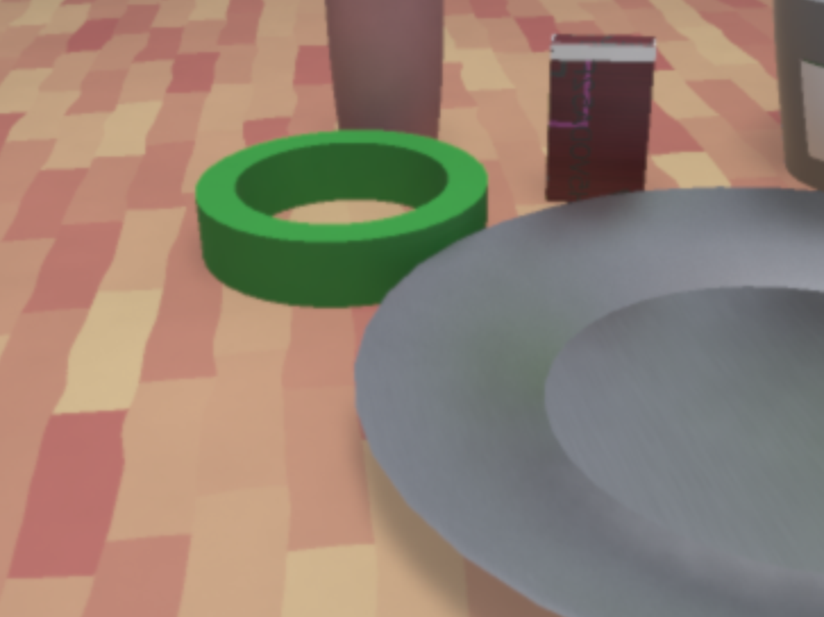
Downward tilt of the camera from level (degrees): 28
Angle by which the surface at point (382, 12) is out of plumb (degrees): 0
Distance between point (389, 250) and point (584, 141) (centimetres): 10.6
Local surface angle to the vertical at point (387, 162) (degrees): 0
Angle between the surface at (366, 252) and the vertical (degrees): 1
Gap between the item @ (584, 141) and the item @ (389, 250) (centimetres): 3.0
